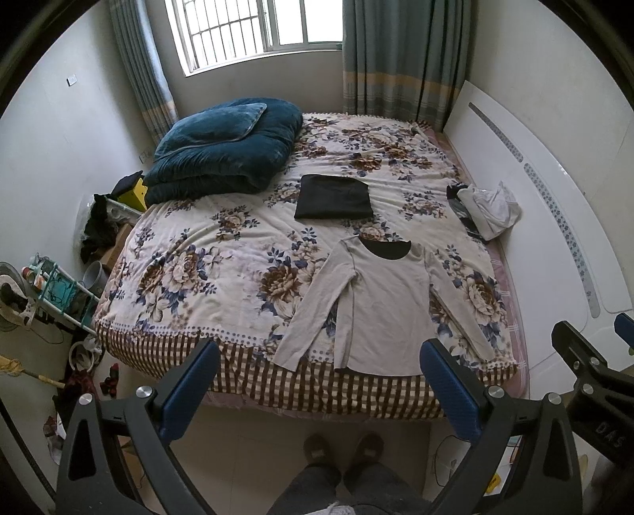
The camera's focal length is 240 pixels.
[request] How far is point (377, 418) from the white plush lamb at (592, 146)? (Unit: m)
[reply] Not in view
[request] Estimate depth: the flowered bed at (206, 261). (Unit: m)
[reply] 0.860
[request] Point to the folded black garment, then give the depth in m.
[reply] (335, 196), 0.970 metres
